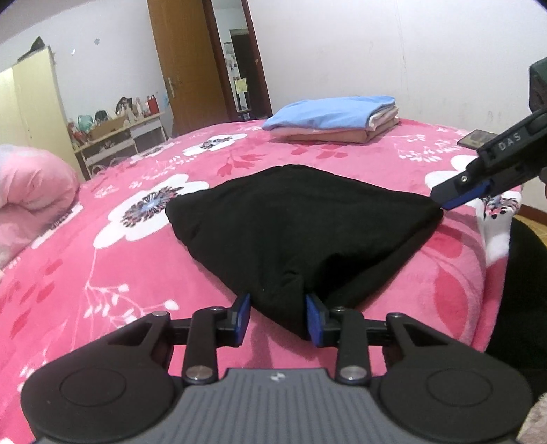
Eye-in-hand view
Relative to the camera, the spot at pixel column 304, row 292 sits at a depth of 6.0 inches.
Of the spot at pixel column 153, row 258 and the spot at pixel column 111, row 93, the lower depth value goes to the spot at pixel column 153, row 258.
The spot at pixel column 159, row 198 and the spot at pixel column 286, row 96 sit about 68.9 inches from each other.
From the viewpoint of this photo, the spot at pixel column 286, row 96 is 75.1 inches away.
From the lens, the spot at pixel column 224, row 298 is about 8.1 inches away.
